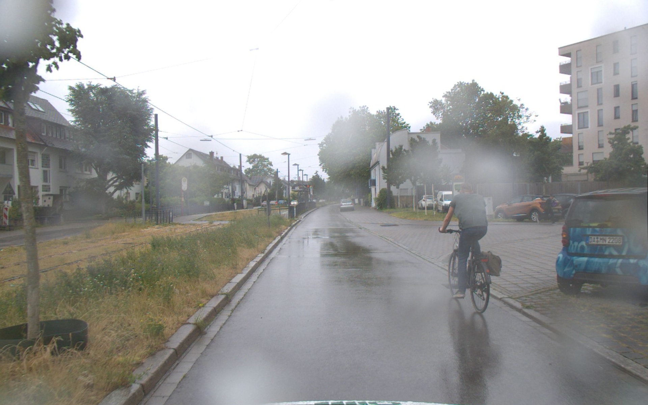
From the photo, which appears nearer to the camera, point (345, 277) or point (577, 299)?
point (577, 299)

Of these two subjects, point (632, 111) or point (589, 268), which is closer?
point (589, 268)

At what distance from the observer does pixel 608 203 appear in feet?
26.0

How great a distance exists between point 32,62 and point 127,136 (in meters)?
47.9

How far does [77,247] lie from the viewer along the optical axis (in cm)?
2035

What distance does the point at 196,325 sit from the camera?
6.18 m

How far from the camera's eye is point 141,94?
172ft

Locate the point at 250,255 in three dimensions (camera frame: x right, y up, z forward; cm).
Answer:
(-193, -132, 1330)

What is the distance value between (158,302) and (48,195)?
154ft

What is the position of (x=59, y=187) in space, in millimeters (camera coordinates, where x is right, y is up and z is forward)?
(-25243, 1011, 51018)

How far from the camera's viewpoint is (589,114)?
77.6m

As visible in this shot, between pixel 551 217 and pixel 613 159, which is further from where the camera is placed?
pixel 613 159

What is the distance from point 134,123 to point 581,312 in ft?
169

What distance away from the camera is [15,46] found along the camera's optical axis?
4.60 m

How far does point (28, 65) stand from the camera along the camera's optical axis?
4.61m

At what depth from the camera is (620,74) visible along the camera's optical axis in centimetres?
7375

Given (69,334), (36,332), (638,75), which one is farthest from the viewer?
(638,75)

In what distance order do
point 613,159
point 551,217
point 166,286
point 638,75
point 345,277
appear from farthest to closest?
point 638,75 > point 613,159 > point 345,277 > point 166,286 > point 551,217

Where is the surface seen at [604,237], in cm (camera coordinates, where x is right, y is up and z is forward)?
(395, -53, 783)

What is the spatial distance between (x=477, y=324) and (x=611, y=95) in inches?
3076

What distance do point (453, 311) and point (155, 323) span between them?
13.1 feet

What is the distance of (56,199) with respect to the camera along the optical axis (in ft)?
163

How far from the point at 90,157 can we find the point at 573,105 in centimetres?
6547
